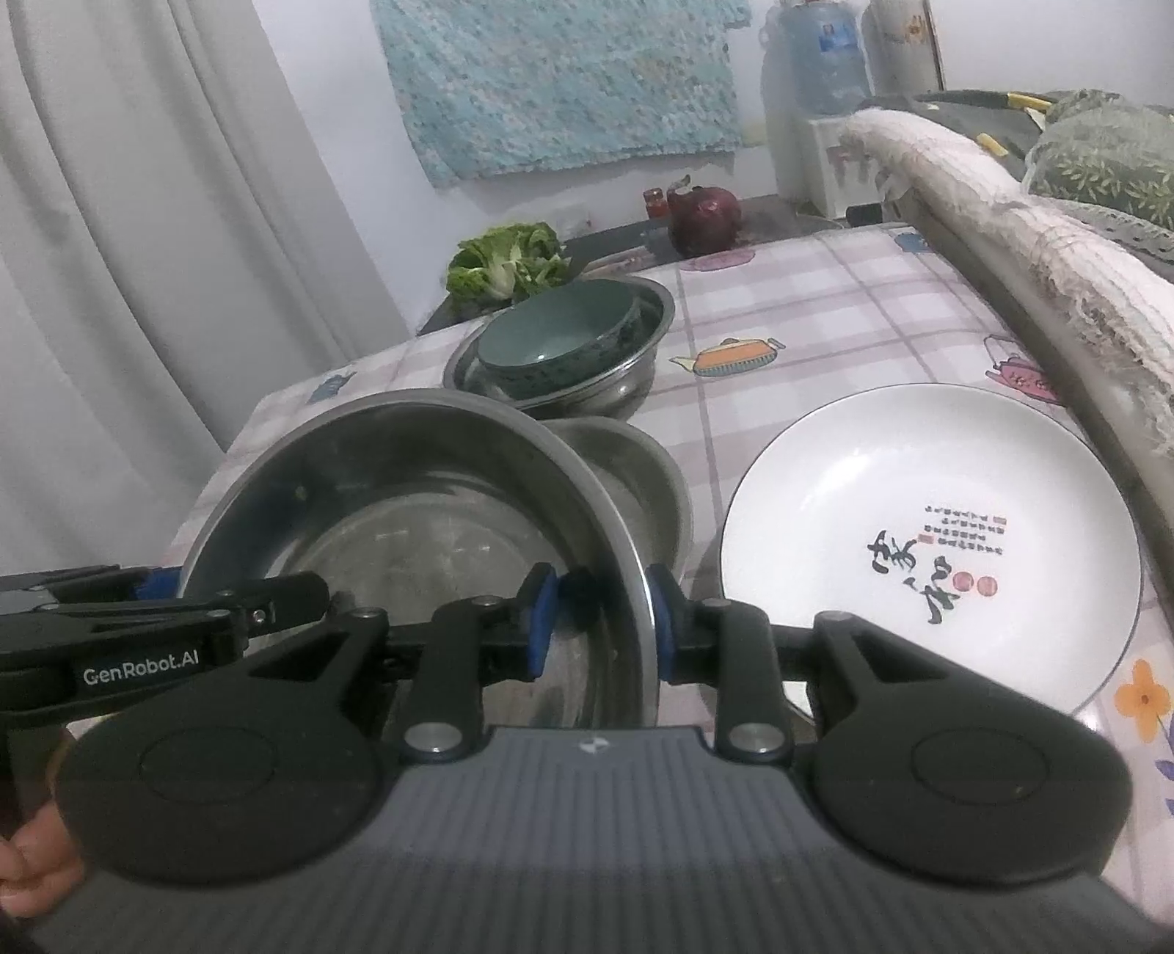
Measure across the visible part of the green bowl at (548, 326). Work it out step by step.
True size ≈ 10.6 cm
Edge pixels: (485, 370), (639, 305)
Size in pixels = √((639 − 485)² + (370 − 305)²) = 167 px
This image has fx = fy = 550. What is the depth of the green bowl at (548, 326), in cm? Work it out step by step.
Distance = focal length × true size / size in pixels = 550 × 10.6 / 167 = 34.9 cm
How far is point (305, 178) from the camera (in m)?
1.404
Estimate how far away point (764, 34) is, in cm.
143.4
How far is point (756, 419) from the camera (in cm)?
30.9
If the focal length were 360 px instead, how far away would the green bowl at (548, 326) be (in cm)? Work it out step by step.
Distance = focal length × true size / size in pixels = 360 × 10.6 / 167 = 22.9 cm
